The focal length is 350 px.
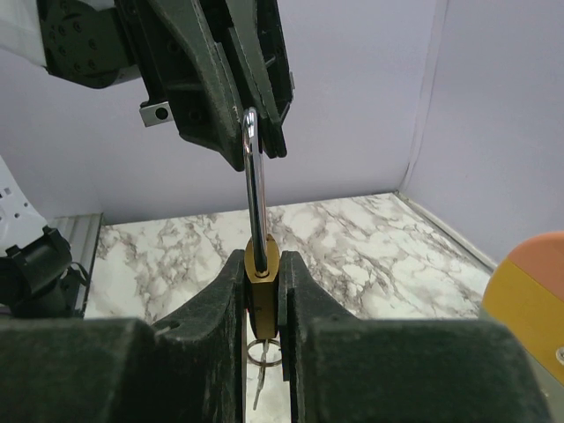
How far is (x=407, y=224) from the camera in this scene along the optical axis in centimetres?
79.5

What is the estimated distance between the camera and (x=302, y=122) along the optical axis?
2.547 ft

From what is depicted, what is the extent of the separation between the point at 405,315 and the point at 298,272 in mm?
505

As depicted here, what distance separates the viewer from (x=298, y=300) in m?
0.09

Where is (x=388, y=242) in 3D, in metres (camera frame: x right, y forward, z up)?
(0.219, 0.727, -0.062)

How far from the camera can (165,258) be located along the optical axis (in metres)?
0.64

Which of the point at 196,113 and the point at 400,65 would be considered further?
the point at 400,65

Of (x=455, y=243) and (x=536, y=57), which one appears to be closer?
(x=536, y=57)

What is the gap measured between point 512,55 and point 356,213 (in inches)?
16.59

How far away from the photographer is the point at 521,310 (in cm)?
39.5

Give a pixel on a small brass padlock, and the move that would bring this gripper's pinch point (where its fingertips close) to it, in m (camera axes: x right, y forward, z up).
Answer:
(262, 263), offset (0.000, -0.032, 0.001)

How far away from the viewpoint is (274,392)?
433 mm

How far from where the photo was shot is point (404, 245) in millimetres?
721

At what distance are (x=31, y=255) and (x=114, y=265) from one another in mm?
204

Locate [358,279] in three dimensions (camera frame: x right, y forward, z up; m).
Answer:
(0.133, 0.621, -0.119)

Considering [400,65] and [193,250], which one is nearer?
[193,250]

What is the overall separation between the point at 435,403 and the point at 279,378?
465mm

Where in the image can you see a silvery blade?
[263, 354]

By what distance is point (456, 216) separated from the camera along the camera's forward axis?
2.540 ft
